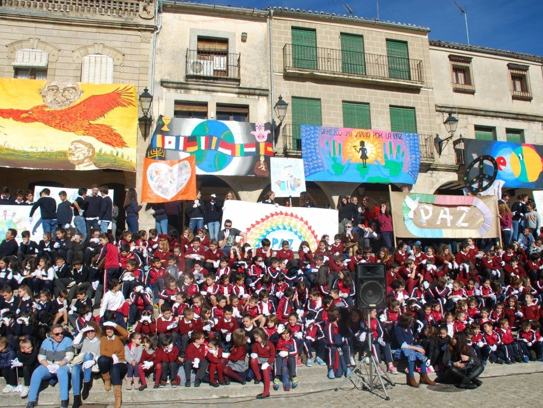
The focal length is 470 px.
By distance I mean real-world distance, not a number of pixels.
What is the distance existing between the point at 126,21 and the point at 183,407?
14057 millimetres

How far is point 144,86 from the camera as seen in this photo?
16.7m

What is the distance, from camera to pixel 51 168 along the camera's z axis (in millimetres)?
14294

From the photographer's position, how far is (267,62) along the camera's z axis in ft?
60.0

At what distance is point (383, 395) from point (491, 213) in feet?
31.2

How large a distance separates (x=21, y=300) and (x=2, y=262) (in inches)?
62.3

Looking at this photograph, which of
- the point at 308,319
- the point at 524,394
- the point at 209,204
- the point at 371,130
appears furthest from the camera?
the point at 371,130

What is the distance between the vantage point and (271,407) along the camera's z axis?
25.0ft

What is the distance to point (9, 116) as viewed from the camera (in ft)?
48.0

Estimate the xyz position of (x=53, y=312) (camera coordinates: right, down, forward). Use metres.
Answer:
(-4.30, 2.15, 9.24)

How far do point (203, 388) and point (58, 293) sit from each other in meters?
3.93

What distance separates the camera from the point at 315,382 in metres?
8.78

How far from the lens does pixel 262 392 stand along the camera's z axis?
840 centimetres

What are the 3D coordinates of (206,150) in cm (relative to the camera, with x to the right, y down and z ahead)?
(-220, -184, 1596)

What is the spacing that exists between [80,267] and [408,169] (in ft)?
40.1

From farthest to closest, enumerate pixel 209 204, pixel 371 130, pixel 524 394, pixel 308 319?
pixel 371 130 → pixel 209 204 → pixel 308 319 → pixel 524 394

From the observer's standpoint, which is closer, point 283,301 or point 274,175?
point 283,301

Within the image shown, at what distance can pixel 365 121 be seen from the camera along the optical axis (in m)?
18.8

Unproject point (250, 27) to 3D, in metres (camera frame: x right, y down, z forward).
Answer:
(-0.83, -6.96, 18.47)

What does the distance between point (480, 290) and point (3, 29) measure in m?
17.1

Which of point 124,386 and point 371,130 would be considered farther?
point 371,130

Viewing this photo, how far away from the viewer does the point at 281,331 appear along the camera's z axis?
8.97m

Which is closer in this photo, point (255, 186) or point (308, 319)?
point (308, 319)
